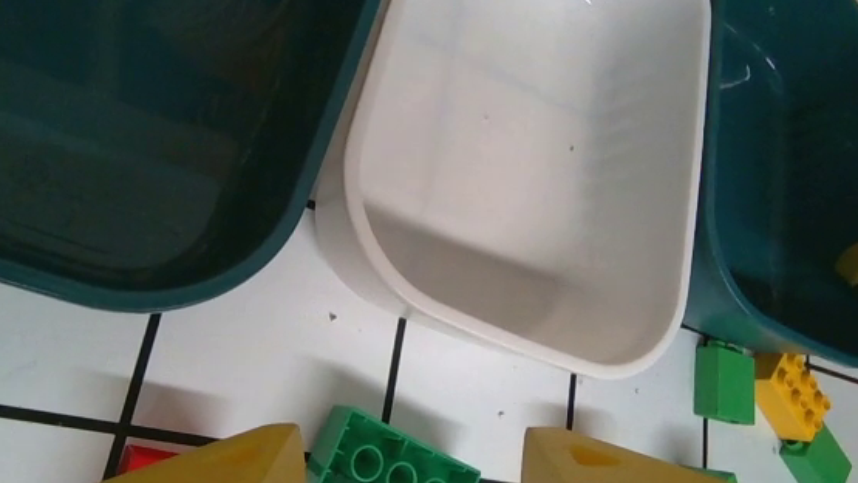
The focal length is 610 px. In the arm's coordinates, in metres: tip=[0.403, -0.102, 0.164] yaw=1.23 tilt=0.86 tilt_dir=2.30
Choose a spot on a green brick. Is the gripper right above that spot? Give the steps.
Green brick: at (394, 479)
Where the gripper would land: (204, 422)
Gap right in the picture: about 0.070 m
Gap up in the picture: about -0.021 m
Picture right, in the arm's axes = (cos(yaw), sin(yaw)) = (cos(1.23), sin(1.23)) = (0.334, 0.942)
Picture up, in the arm's axes = (-sin(yaw), cos(yaw)) = (-0.942, 0.334)
Move = gap right * picture right + gap up * picture up = 0.070 * (0.334, 0.942) + (-0.021) * (-0.942, 0.334) = (0.043, 0.059) m
Target = tip + move = (0.403, -0.102) + (0.043, 0.059) = (0.446, -0.043) m
Length of the move = sqrt(0.043^2 + 0.059^2) = 0.073 m
Lined up (within 0.02 m)? 0.073 >= 0.02, so no
